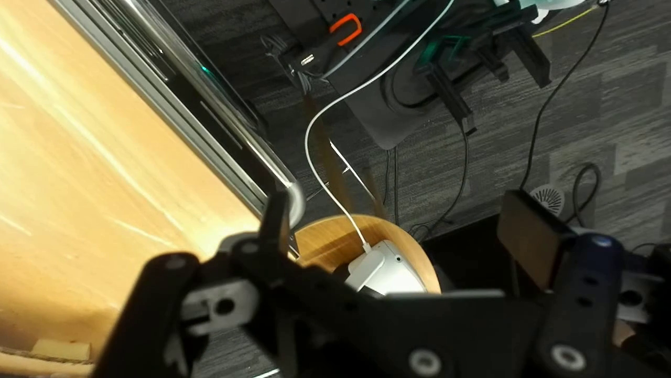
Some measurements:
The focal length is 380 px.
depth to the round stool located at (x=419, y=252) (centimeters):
77
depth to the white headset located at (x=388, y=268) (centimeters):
63
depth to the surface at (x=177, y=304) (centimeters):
9
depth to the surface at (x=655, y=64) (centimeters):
180
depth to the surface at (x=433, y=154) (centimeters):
171
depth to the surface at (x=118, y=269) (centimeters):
44
